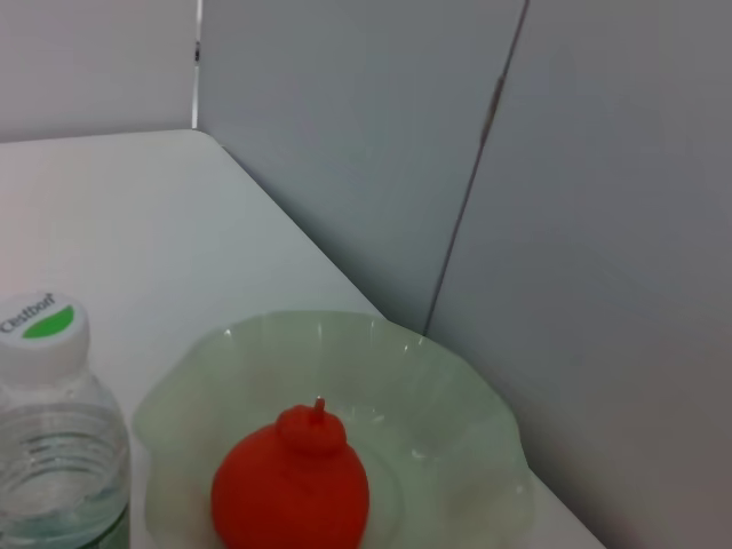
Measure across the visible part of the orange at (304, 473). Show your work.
Real span ≈ 8.0 cm
Edge pixels: (215, 473), (365, 473)
Span in the image = 365 − 215 = 150 px
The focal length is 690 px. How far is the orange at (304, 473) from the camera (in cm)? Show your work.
Depth = focal length × real span ÷ span in the image = 690 × 8.0 ÷ 150 = 36.8 cm
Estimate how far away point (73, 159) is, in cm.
69.0
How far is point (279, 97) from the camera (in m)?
0.66
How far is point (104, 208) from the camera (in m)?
0.63
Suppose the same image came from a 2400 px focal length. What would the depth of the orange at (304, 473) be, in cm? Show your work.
Depth = focal length × real span ÷ span in the image = 2400 × 8.0 ÷ 150 = 128.0 cm
